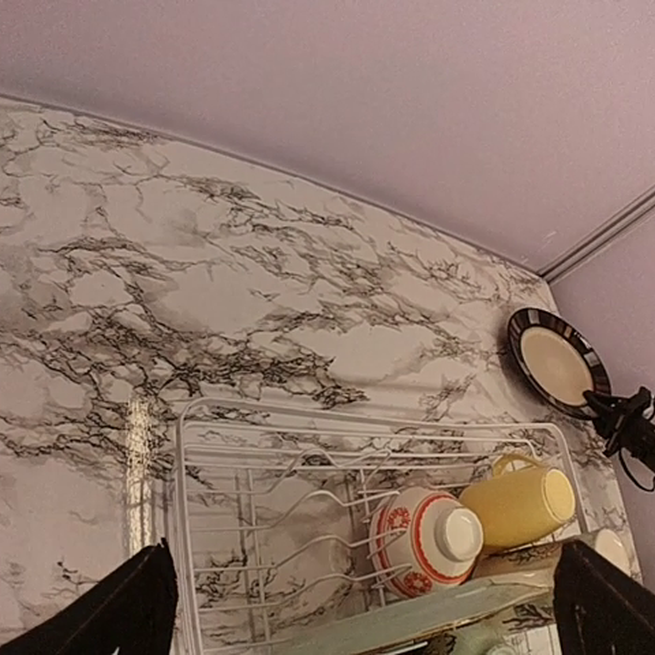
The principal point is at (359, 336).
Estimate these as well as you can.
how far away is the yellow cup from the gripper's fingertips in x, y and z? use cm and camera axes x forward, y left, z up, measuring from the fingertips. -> (29.6, -14.6, -10.3)
